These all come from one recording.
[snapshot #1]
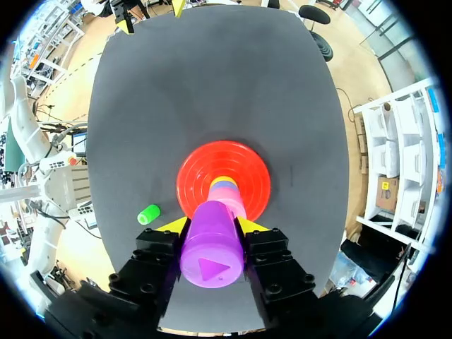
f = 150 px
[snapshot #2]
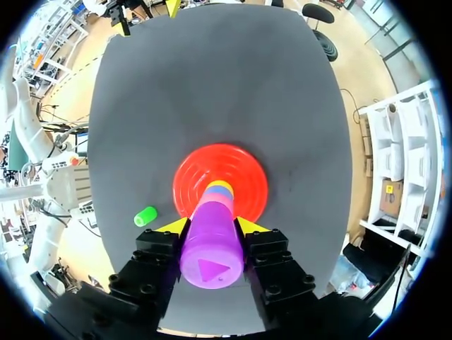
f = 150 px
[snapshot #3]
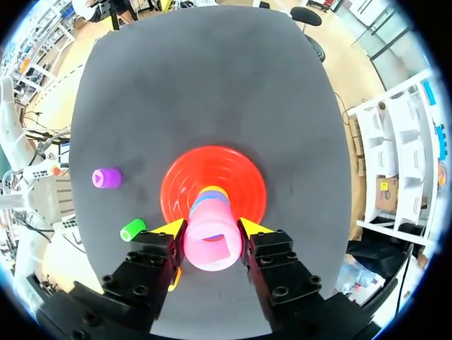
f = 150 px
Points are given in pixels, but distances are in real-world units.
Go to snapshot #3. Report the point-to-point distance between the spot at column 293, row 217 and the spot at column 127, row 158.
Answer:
roughly 0.326 m
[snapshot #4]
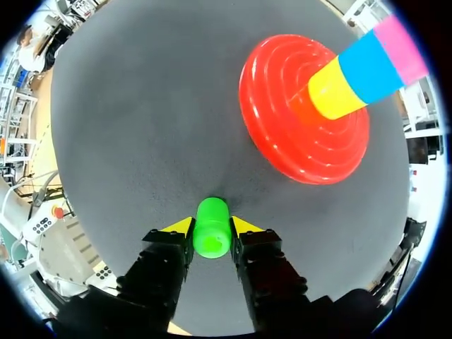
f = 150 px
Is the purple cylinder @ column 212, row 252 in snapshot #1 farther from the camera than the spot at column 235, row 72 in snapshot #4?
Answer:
no
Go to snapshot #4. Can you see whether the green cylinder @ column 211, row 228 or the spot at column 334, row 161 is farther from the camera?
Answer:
the spot at column 334, row 161
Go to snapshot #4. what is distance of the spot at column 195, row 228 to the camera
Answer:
roughly 0.086 m
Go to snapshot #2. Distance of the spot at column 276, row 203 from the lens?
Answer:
roughly 0.264 m
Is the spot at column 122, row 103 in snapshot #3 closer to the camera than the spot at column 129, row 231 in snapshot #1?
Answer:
yes
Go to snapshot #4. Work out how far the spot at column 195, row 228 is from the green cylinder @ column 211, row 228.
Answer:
roughly 0.012 m
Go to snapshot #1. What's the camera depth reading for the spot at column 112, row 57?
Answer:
roughly 0.281 m
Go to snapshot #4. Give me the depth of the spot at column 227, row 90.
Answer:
roughly 0.129 m
